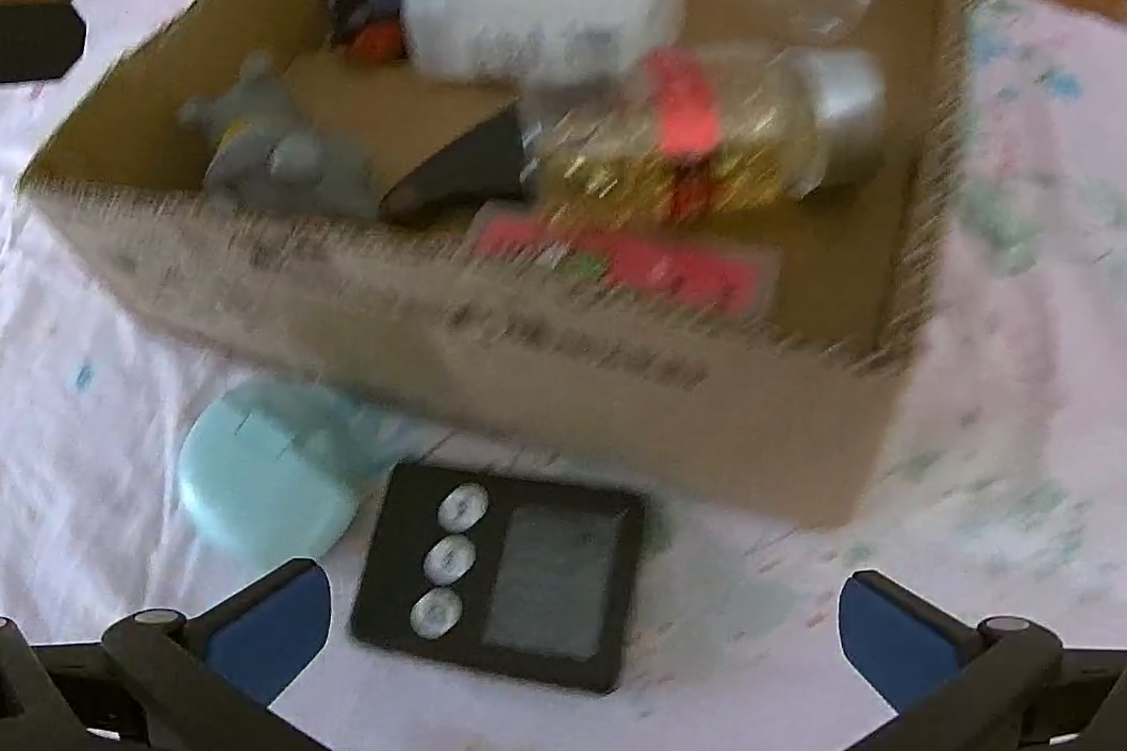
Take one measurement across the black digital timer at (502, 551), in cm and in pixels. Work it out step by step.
Actual span ≈ 4.9 cm
Edge pixels: (481, 670), (516, 476)
Span in the image = sqrt((516 - 481)^2 + (670 - 476)^2) = 197 px
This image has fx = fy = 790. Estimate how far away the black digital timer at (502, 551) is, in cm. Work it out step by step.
Distance from the camera = focal length * actual span / span in the image = 790 * 4.9 / 197 = 19.6 cm
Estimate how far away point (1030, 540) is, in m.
0.178
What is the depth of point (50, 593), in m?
0.207
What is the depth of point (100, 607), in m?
0.203
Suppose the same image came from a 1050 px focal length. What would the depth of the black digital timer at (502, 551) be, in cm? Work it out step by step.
Distance from the camera = focal length * actual span / span in the image = 1050 * 4.9 / 197 = 26.1 cm
